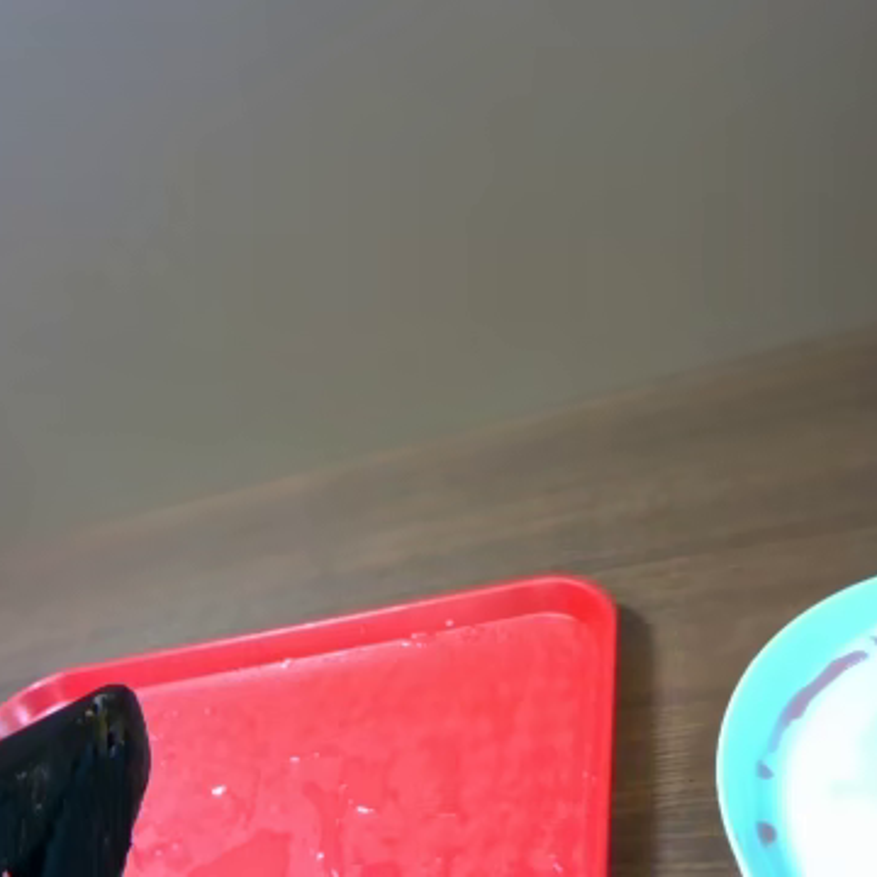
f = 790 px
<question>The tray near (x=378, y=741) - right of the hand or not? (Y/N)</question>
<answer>N.</answer>
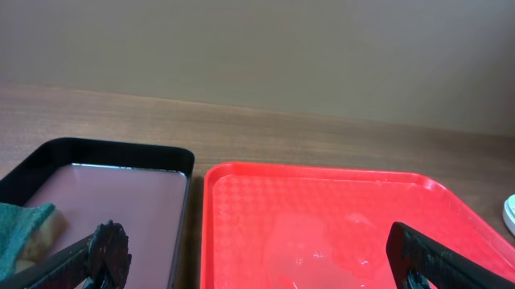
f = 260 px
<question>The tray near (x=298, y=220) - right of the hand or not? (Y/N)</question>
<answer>Y.</answer>
